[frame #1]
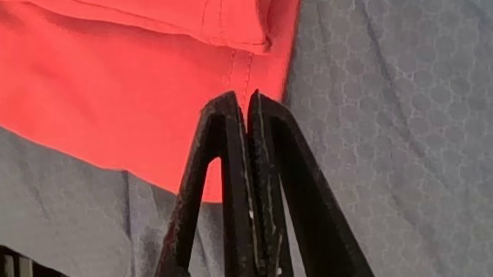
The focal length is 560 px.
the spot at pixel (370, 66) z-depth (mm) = 213
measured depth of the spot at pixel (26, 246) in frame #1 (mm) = 332
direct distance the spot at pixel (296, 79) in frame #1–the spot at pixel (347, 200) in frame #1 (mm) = 53
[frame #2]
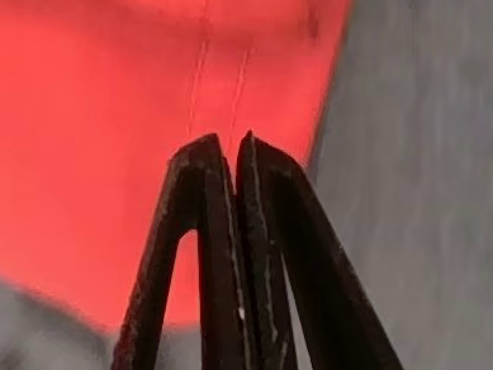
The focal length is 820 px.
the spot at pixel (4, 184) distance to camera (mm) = 155
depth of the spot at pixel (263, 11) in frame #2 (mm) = 133
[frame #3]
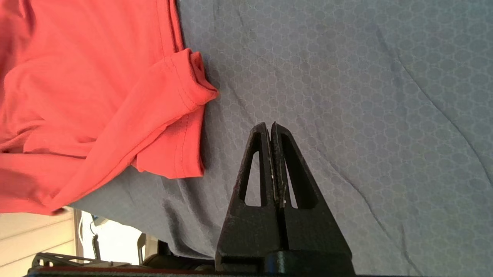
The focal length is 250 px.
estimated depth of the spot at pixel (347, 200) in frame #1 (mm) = 231
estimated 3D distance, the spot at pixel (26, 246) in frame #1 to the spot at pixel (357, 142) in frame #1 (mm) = 216
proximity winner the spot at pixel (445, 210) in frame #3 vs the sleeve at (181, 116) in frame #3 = spot at pixel (445, 210) in frame #3
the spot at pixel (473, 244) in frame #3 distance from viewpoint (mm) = 144
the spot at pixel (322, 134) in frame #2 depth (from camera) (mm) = 157
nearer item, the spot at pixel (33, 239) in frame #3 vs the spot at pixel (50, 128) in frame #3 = spot at pixel (50, 128) in frame #3
